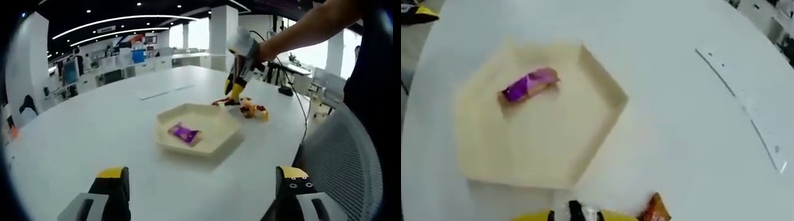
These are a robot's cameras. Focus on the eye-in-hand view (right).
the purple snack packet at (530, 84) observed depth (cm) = 23
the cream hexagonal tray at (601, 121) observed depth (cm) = 22
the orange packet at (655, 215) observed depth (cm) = 17
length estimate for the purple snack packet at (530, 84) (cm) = 8
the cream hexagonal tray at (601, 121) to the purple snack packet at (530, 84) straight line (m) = 0.10
